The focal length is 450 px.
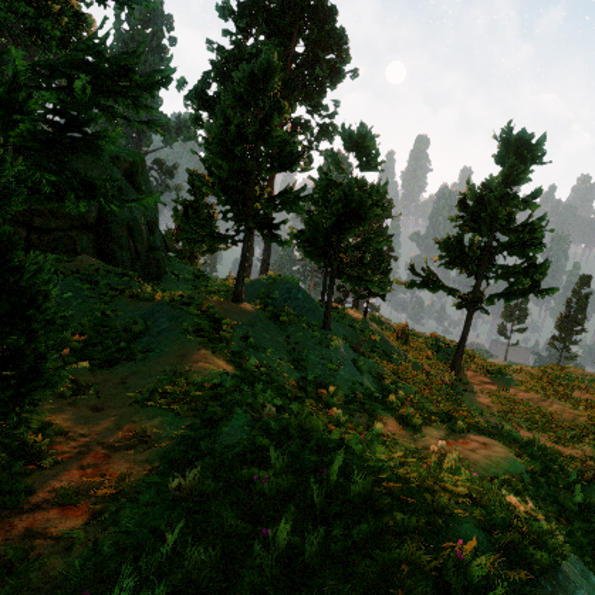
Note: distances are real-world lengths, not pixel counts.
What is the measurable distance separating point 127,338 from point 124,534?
24.1ft

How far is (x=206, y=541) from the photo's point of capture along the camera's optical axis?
3.99 m

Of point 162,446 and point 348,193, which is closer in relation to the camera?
point 162,446

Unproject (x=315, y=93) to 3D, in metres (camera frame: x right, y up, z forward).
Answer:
(1.35, 13.09, 30.27)

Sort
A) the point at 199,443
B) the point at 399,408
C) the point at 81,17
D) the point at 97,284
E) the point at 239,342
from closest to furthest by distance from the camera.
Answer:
1. the point at 199,443
2. the point at 239,342
3. the point at 399,408
4. the point at 97,284
5. the point at 81,17

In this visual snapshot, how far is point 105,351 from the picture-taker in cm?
1075

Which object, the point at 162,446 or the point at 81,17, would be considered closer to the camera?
the point at 162,446

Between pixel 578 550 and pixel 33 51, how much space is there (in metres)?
91.1

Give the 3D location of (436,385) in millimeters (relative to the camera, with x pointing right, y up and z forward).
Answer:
(5566, -3533, 17373)

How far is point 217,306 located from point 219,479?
7.21m

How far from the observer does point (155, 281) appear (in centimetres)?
1733

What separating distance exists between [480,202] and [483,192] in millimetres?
495

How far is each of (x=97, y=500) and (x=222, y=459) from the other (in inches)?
53.0

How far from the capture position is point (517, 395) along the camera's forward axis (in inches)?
774

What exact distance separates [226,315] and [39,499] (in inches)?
273

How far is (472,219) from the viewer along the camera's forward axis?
64.0 feet

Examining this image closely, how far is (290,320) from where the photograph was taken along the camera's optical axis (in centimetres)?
1320

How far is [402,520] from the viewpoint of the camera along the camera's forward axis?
408 centimetres

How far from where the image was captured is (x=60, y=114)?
6.02 meters

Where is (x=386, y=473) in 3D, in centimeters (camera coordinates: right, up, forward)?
(99, -194, 478)

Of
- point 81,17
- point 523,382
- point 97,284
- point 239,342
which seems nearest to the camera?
point 239,342

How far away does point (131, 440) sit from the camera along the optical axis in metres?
6.51

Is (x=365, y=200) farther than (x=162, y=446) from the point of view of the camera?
Yes
